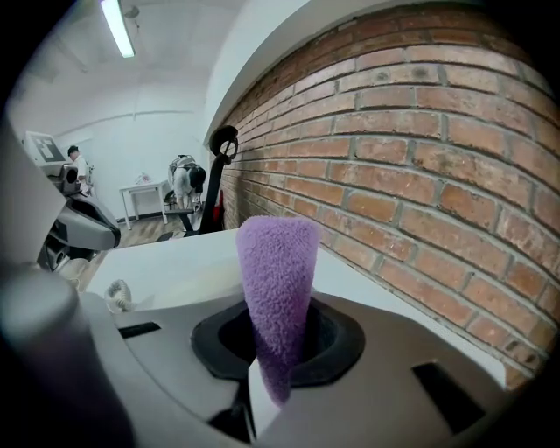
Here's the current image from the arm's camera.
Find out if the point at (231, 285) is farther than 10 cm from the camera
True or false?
true

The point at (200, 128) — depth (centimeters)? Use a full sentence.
The distance from the camera to the point at (200, 128) is 216.4 cm.

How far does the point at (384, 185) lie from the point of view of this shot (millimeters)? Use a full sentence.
In this image, the depth of the point at (384, 185) is roughly 217 mm.

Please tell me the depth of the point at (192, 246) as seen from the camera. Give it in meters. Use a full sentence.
Relative to the camera, the point at (192, 246) sits at a depth of 0.324 m.

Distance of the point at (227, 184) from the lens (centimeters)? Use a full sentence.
The camera is separated from the point at (227, 184) by 120.2 cm.

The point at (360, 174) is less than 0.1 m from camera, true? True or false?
false

